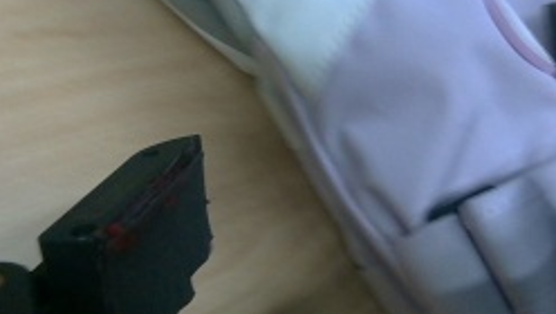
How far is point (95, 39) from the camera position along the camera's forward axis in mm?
170

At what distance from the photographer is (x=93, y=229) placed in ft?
0.213

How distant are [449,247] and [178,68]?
11.5 cm

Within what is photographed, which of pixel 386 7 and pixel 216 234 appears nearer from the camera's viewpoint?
pixel 386 7

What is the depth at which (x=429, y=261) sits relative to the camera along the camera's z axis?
0.296 ft

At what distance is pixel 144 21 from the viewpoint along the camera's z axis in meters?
0.177

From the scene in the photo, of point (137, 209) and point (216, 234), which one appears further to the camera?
point (216, 234)

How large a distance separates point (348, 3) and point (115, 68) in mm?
93

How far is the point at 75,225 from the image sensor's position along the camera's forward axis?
67 millimetres

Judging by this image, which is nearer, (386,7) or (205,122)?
(386,7)

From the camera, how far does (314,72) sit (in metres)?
0.105

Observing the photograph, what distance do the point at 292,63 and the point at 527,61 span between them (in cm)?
5.2

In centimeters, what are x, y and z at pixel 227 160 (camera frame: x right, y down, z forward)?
(-1.5, 0.1, 15.7)

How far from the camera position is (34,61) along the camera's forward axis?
16.2 centimetres

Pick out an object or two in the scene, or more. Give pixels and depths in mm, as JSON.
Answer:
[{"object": "bare counter", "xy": [10, 50], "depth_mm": 163}, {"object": "glove", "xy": [433, 84], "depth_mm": 95}]

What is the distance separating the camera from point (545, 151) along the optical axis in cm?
9.4

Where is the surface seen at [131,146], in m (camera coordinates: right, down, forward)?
(-0.043, -0.003, 0.154)
